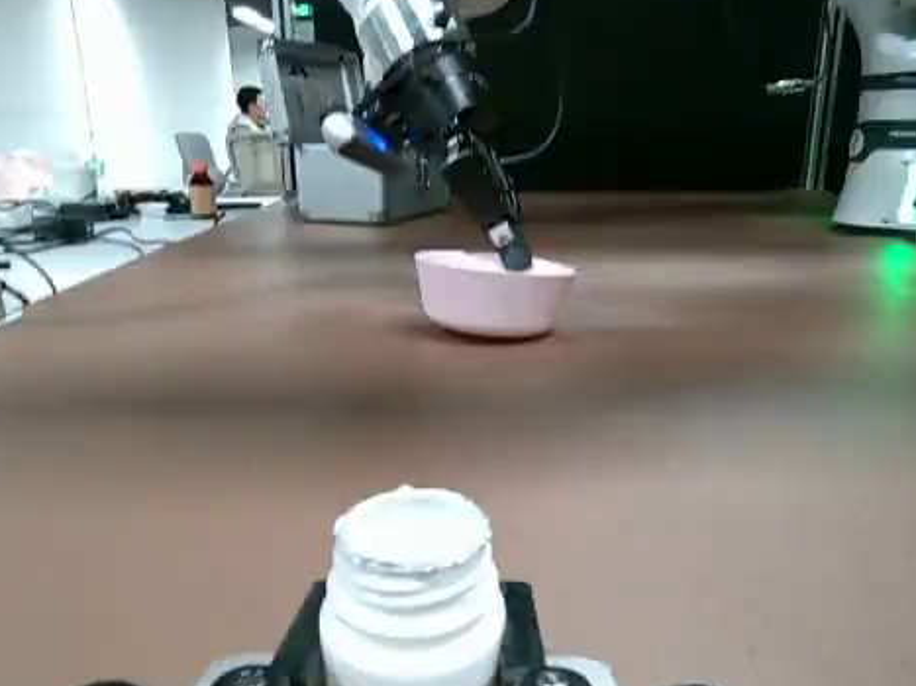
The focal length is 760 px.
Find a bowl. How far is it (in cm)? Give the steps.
Pixel: (497, 293)
Edge pixels: (421, 287), (562, 302)
Size in the image = sqrt((562 - 421)^2 + (302 - 287)^2) = 142 px
Actual size: about 10.1 cm
Distance = focal length * actual size / size in the image = 760 * 10.1 / 142 = 54.1 cm
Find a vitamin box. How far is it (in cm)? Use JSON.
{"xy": [414, 657], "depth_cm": 12.3}
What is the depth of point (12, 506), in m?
0.324
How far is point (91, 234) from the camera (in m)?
1.146
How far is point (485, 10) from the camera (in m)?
0.690
